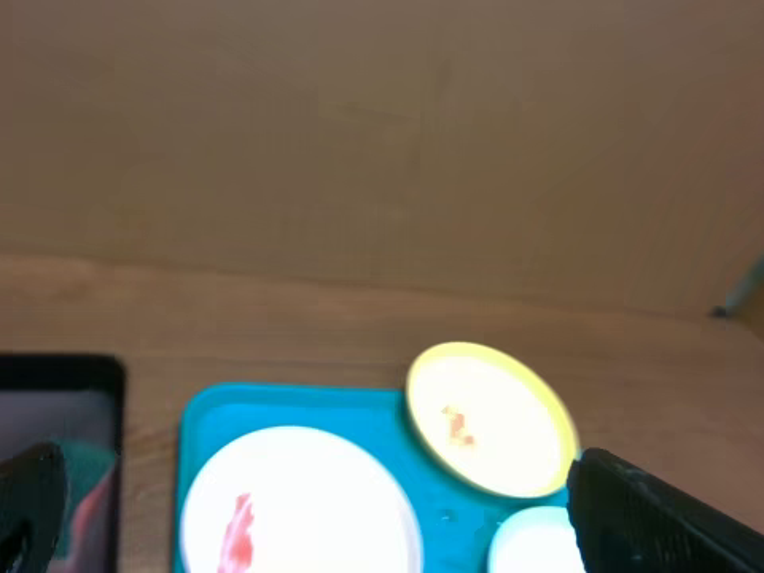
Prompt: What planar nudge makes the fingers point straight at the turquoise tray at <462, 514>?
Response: right by 13 cm and down by 32 cm

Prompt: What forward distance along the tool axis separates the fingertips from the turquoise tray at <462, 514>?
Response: about 26 cm

